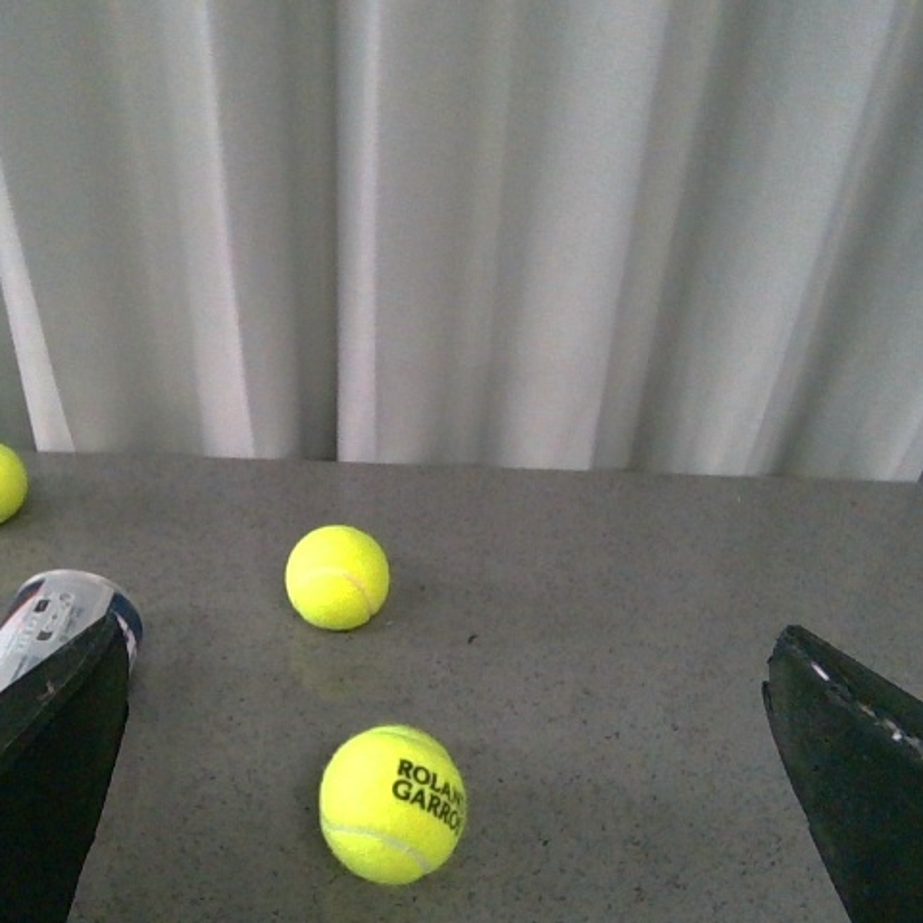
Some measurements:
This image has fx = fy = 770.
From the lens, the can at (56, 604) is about 41.5 cm away.
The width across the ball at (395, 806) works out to 6.6 cm.
